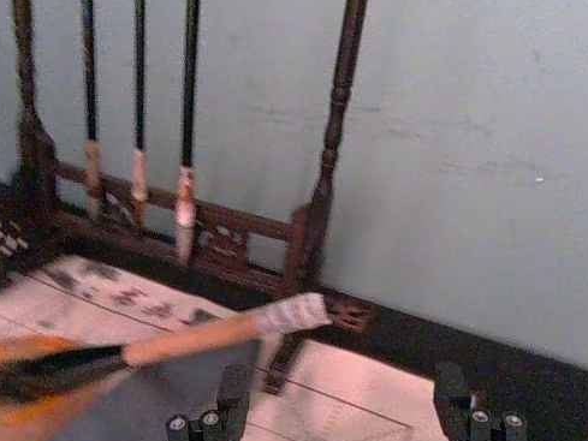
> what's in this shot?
Brushes hanging from a dark carved wooden stand, with another pale-tipped brush in the foreground over white sheets.
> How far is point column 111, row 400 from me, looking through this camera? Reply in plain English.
About 9.2 inches.
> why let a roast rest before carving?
So it keeps more of its juices
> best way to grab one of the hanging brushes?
Gently by the handle, not the bristles
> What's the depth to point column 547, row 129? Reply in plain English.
Somewhere near 13.9 inches.
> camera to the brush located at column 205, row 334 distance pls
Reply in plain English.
Roughly 9.1 inches from the viewpoint.
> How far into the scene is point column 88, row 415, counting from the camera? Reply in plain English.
Approximately 8.8 inches.
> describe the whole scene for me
A dark carved wooden stand with hanging brushes stands against a plain pale wall. White sheets with dark markings lie on the dark surface in front of it. A blurry light-coloured brush reaches in from the left, and the black gripper fingers show at the bottom.
